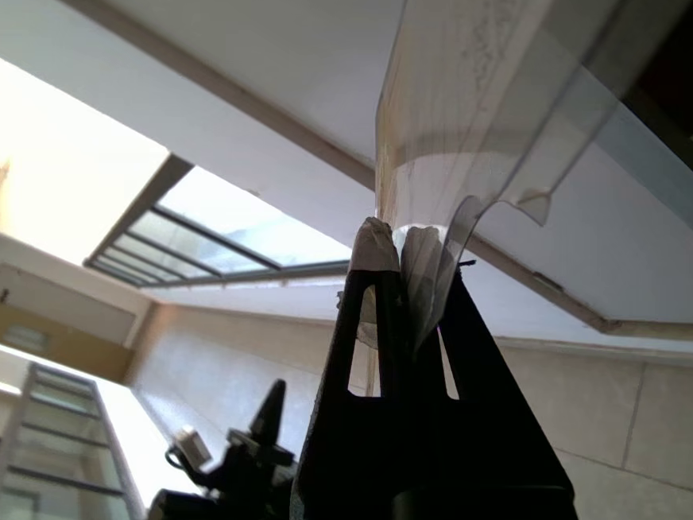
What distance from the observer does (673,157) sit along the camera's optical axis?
12.20 inches

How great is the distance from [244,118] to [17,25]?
40.5 centimetres

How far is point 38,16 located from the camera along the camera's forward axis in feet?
2.682

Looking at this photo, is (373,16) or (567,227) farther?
(567,227)

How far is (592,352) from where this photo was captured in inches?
58.78

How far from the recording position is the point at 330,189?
3.432 ft

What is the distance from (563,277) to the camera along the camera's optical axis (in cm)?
112.7

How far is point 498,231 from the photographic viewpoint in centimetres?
101.8

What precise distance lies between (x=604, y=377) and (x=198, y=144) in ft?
4.155

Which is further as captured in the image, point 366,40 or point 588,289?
point 588,289

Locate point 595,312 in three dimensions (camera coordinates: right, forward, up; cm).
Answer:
(61.9, 127.6, -13.0)

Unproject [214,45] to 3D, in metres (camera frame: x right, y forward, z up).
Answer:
(-0.197, 0.767, 0.317)

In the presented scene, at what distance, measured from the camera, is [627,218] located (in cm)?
78.9

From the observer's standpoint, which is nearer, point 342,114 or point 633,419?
point 342,114

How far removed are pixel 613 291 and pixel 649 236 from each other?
12.52 inches

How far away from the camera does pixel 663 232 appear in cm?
79.4

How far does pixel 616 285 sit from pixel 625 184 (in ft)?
1.429
